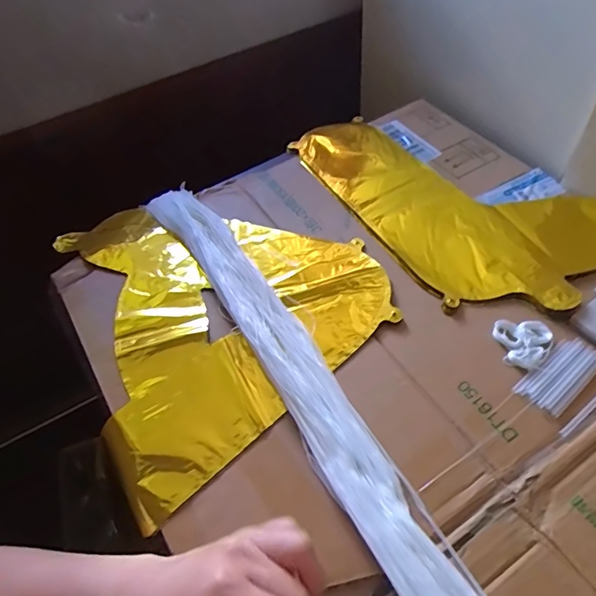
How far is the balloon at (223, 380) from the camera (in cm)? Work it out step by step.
Endpoints: (103, 430), (401, 317)
Actual size ≈ 35.0 cm
Size in the image = √((401 − 103)² + (430 − 317)²) = 319 px
Focal length ≈ 490 px
Depth = focal length × actual size ÷ size in the image = 490 × 35.0 ÷ 319 = 53.8 cm
